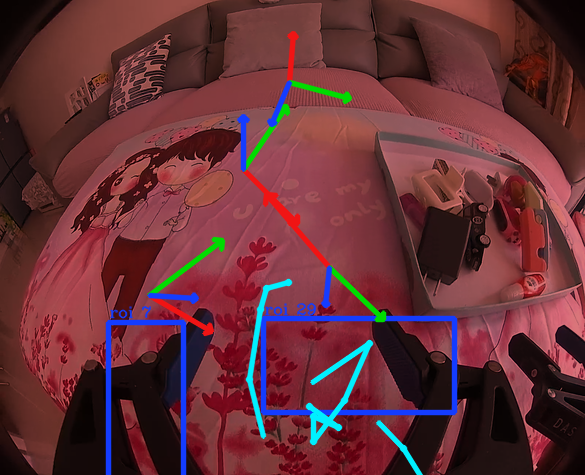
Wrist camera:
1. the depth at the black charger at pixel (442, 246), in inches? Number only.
5.6
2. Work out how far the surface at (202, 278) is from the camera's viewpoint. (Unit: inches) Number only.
7.2
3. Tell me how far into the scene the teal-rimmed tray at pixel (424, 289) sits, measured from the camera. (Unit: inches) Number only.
5.1
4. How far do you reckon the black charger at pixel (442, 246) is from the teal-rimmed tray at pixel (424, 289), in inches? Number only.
1.6
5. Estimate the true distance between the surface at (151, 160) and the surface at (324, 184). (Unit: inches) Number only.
11.4
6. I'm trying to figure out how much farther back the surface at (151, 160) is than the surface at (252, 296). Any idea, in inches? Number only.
5.2
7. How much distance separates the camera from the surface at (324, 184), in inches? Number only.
9.3
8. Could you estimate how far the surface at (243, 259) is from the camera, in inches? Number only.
7.5
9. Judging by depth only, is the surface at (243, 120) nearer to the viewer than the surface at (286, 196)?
No.
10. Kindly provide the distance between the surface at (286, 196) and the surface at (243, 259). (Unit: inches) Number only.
3.3
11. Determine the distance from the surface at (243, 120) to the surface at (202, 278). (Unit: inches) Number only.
12.2
